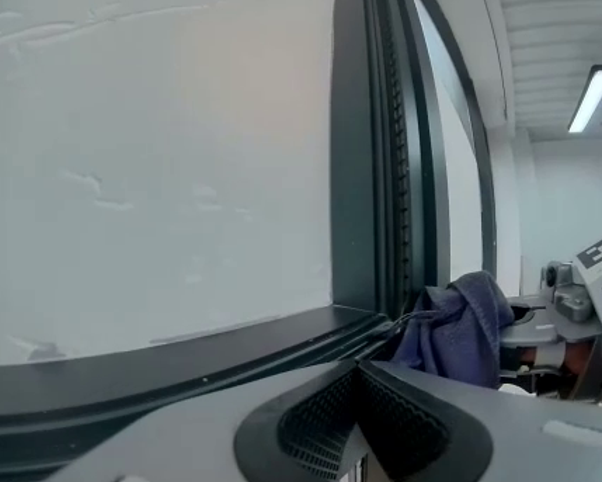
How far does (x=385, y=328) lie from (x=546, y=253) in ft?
10.79

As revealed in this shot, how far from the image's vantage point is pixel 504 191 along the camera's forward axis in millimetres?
1696

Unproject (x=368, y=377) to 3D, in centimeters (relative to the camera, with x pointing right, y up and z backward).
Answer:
(2.9, -6.4, -8.3)

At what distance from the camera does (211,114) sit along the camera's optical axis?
14.8 cm

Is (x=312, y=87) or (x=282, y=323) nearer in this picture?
(x=282, y=323)

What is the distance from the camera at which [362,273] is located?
188 millimetres

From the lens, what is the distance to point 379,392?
74 millimetres

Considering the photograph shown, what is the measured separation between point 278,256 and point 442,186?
17.4 cm

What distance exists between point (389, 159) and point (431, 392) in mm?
181

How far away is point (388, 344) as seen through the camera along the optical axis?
0.14 metres

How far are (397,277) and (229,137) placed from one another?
0.18 meters

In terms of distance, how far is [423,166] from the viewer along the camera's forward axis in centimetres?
17.6

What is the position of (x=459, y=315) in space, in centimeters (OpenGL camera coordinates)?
(11.0, -5.2, -11.6)

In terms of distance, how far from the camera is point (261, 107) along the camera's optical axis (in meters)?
0.17

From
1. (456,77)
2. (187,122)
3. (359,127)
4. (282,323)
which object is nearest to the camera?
(187,122)

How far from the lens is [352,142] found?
202mm

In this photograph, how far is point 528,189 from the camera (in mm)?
1692

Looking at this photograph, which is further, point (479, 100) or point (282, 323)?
point (479, 100)

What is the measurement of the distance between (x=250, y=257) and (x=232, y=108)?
0.12 meters

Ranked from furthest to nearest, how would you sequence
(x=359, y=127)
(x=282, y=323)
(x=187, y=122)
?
1. (x=359, y=127)
2. (x=282, y=323)
3. (x=187, y=122)

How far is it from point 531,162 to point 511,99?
43.84 inches

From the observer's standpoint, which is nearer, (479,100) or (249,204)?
(249,204)

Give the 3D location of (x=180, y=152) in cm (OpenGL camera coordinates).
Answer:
(-8.2, 5.9, -13.6)
